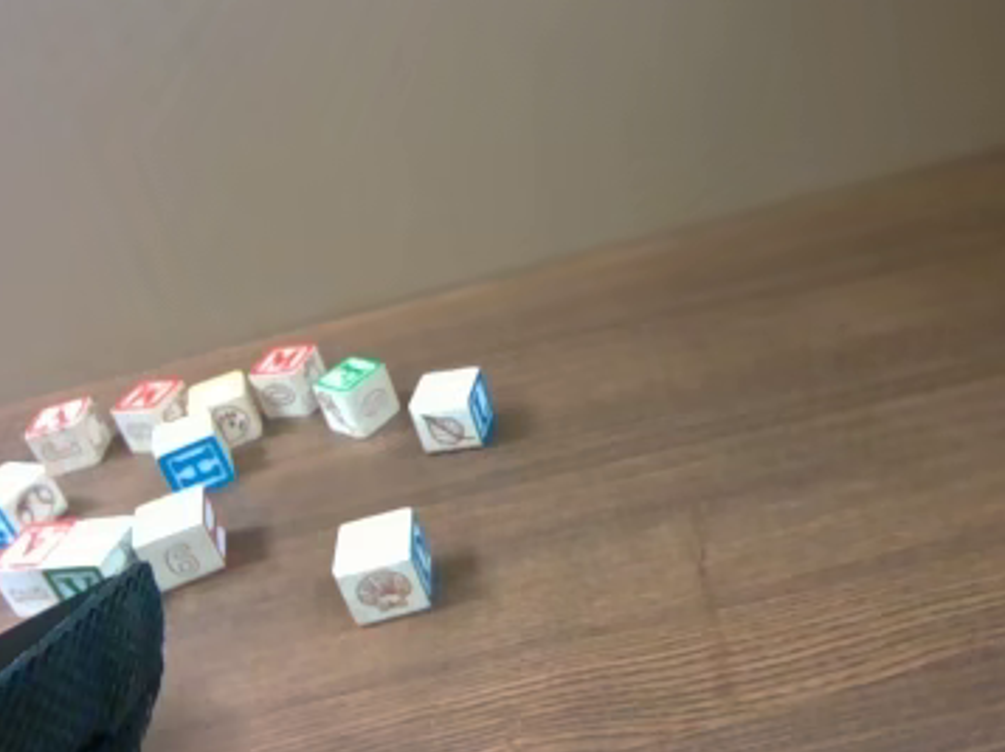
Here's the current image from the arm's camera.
Suppose the pale cream cube at <181, 544> is dragged straight away from the blue-lettered cube at <451, 401>. Which way does it move in the camera's view, left or right?
(1) right
(2) left
Answer: (2)
If the image centre were the origin and the x-axis pointed left, would the blue-faced cube at <12, 499>'s x value be positive or negative?
(1) negative
(2) positive
Answer: (2)
Hauling the pale cream cube at <181, 544> over to the blue-faced cube at <12, 499>, which side of the pale cream cube at <181, 544> is the trailing side, right or left?
(1) right
(2) left
Answer: (1)
